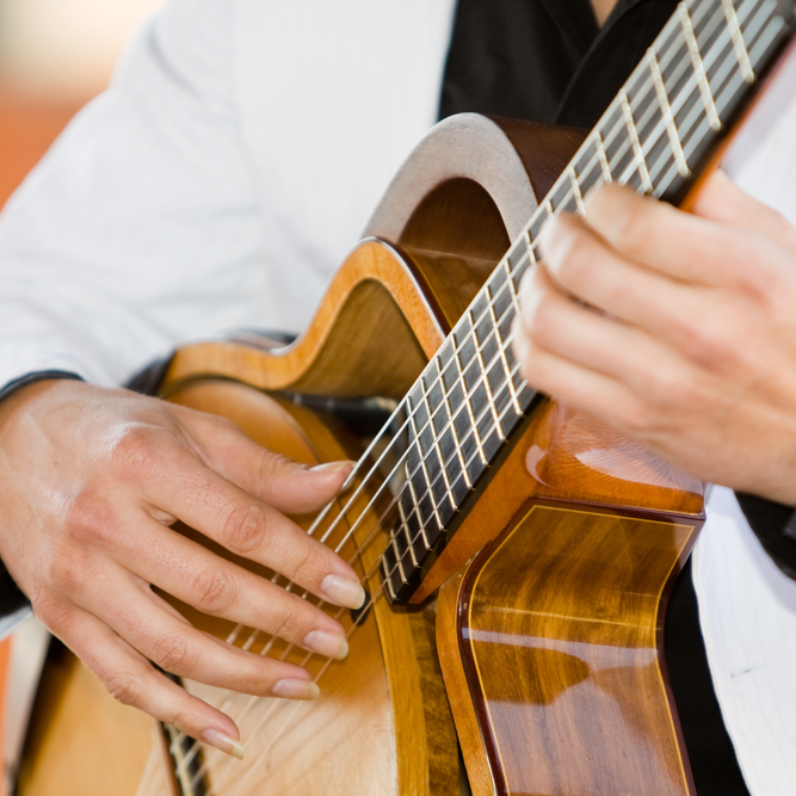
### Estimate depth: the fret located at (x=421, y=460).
About 0.531 m

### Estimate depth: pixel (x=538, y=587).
About 0.515 m

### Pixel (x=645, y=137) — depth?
About 0.423 m

